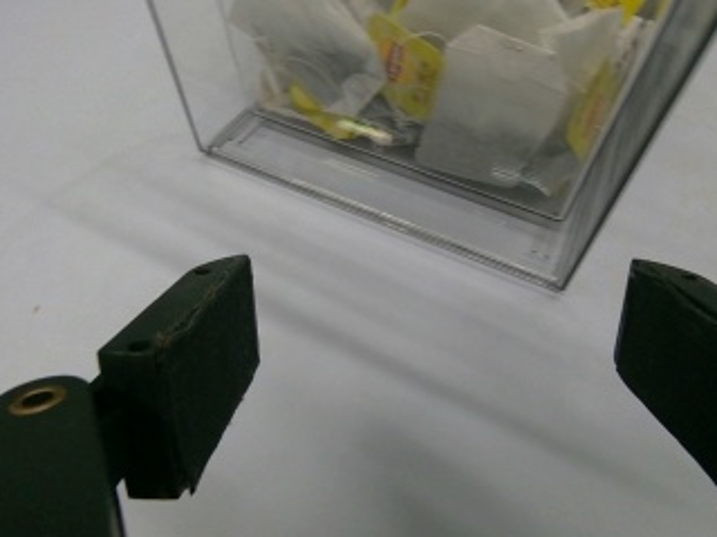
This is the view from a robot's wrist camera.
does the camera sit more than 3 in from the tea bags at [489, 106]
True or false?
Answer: true
